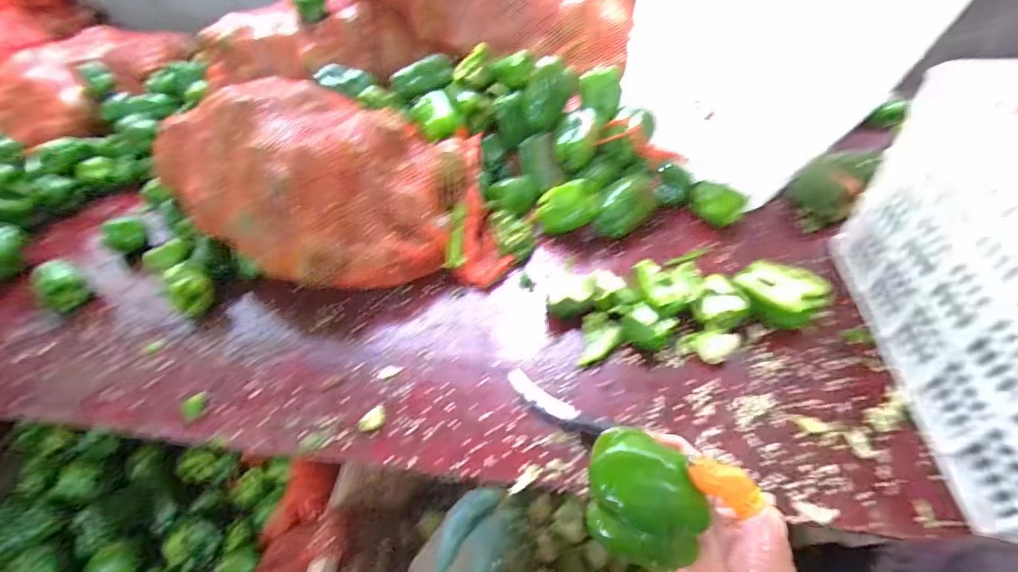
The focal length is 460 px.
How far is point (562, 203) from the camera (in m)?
0.767
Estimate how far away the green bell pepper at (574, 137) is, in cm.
84.9
